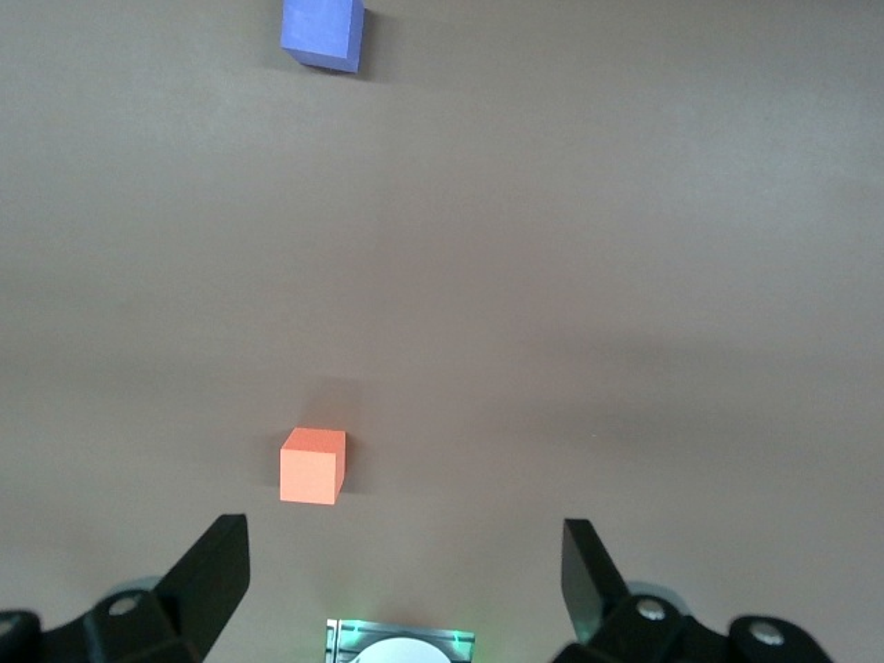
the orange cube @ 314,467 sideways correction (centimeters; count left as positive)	+13
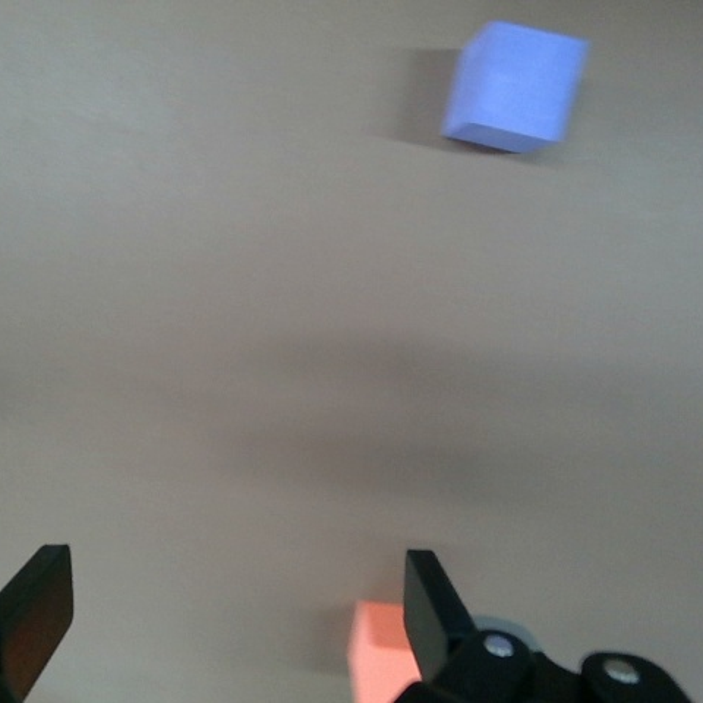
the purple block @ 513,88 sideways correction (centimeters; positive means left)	-16
